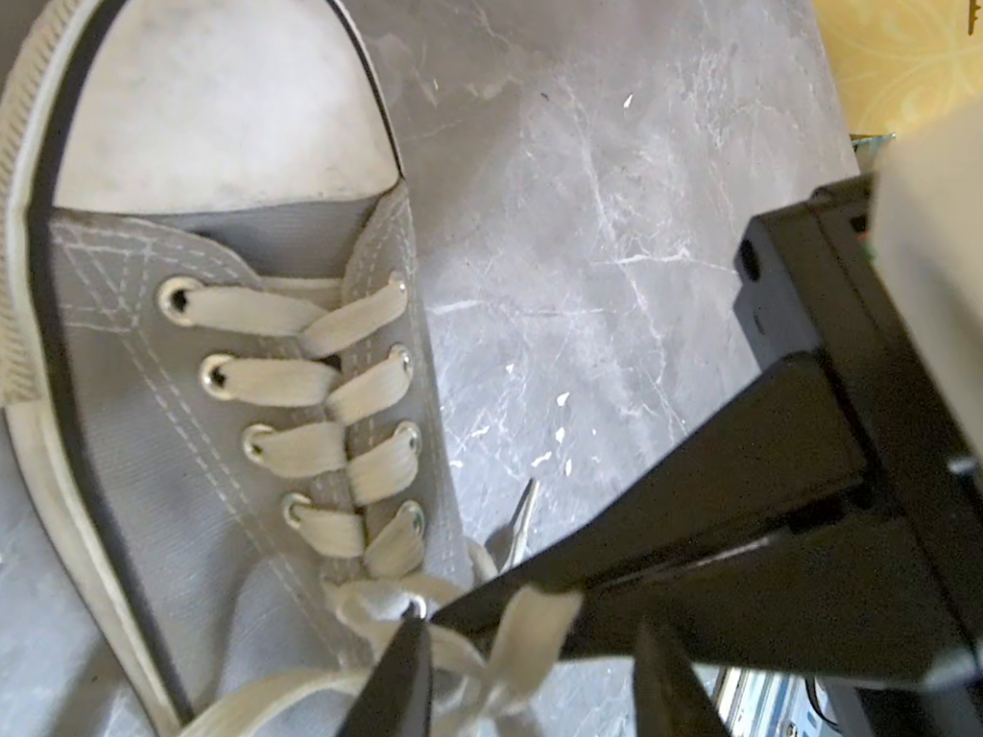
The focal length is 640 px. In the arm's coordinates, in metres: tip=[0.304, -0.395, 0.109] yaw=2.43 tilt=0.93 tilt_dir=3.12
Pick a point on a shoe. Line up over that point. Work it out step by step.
Shoe: at (197, 369)
Going straight down, the gripper lands at: (345, 567)
Offset right in the image ≈ -0.024 m
Offset up in the image ≈ 0.037 m
Image right, in the arm's axes = (cos(yaw), sin(yaw)) = (cos(2.43), sin(2.43)) = (-0.757, 0.653)
Image up, in the arm's axes = (-sin(yaw), cos(yaw)) = (-0.653, -0.757)
Move = offset right × image right + offset up × image up = -0.024 × (-0.757, 0.653) + 0.037 × (-0.653, -0.757) = (-0.006, -0.044) m
Goal = tip + move = (0.304, -0.395) + (-0.006, -0.044) = (0.298, -0.439) m
Distance to move = √((-0.006)² + (-0.044)²) = 0.044 m
Lined up before moving (within 0.02 m)? 0.044 ≥ 0.02, so no
